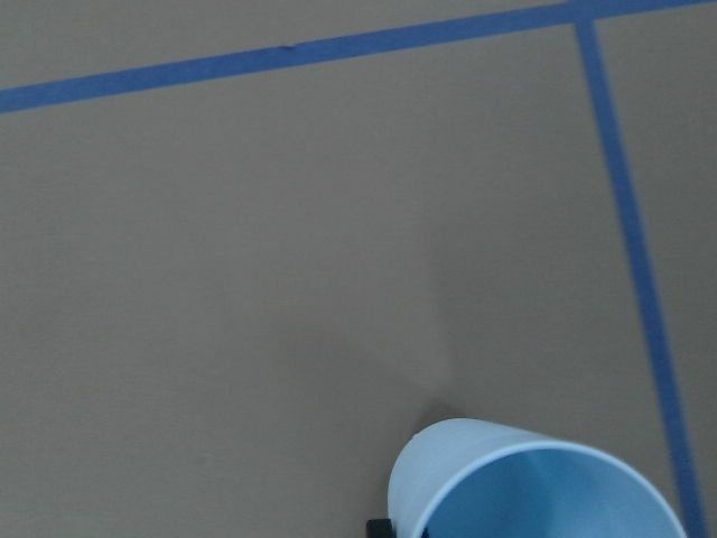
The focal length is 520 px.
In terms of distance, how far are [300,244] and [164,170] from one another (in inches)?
2.61

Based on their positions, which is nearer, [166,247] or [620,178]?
[166,247]

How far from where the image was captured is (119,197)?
0.221 meters

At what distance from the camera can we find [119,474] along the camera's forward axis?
213 millimetres

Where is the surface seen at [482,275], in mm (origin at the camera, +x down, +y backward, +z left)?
(2, -232, -55)

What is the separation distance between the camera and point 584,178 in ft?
0.787

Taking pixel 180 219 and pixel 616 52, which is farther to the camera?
pixel 616 52

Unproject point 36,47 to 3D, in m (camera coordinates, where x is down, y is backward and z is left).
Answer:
(-0.096, -0.222, 0.138)

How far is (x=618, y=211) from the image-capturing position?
0.240 meters

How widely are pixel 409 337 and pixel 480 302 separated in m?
0.036

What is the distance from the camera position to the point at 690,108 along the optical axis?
0.810ft

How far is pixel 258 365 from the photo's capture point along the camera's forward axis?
0.221 metres

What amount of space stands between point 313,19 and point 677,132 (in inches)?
7.02

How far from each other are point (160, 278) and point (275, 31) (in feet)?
0.393

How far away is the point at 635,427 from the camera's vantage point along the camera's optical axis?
0.767 ft

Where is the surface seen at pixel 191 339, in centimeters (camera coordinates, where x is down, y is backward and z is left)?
(2.9, -21.9, 7.1)

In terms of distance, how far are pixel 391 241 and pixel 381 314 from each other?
0.032 m

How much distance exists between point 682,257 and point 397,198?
13.7 centimetres

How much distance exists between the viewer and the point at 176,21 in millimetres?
228

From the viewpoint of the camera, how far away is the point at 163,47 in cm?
22.7

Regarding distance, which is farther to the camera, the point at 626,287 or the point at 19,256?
the point at 626,287
